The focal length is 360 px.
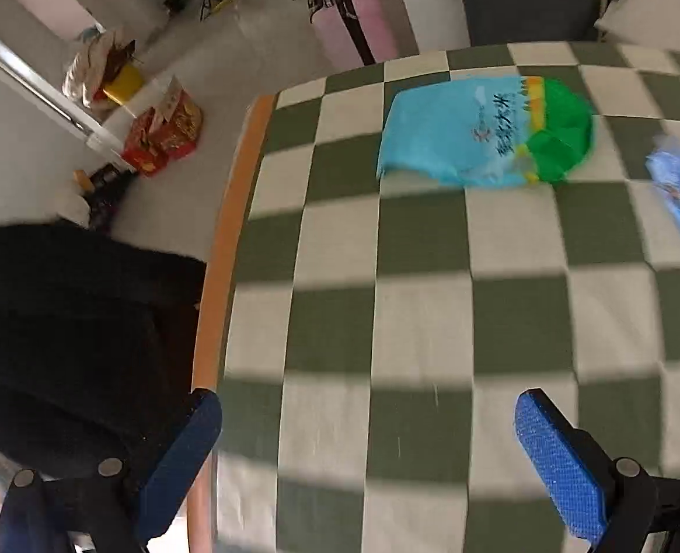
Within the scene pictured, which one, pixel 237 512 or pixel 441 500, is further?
pixel 237 512

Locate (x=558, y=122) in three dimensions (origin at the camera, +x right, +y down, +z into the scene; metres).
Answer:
(0.175, -0.128, 0.232)

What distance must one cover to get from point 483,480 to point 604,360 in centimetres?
12.1

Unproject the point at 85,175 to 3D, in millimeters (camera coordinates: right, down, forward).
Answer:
(-1424, -566, 1564)

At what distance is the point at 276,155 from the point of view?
15.10 inches

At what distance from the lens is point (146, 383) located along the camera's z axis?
67.5 cm

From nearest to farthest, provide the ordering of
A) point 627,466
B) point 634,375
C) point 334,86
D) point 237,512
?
1. point 627,466
2. point 634,375
3. point 237,512
4. point 334,86

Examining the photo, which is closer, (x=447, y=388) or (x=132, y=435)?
(x=447, y=388)

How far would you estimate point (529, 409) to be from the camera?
92 millimetres

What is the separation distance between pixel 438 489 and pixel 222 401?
0.20 metres

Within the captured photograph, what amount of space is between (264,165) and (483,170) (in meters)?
0.24

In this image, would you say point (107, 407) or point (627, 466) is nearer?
point (627, 466)

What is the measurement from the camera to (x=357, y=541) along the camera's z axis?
21.4cm

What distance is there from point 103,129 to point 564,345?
368.2 centimetres

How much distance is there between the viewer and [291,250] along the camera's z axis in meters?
0.33

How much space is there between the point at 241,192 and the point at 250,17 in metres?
2.87

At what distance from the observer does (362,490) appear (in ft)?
0.75

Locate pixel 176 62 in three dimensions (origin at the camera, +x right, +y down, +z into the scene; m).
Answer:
(-1.477, -1.890, 2.514)

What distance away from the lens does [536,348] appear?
0.22 m

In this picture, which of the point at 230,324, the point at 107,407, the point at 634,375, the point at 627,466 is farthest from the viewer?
the point at 107,407

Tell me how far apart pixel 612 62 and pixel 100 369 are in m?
0.99

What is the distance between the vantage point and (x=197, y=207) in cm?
155.4

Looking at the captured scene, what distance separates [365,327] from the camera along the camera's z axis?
0.27 metres
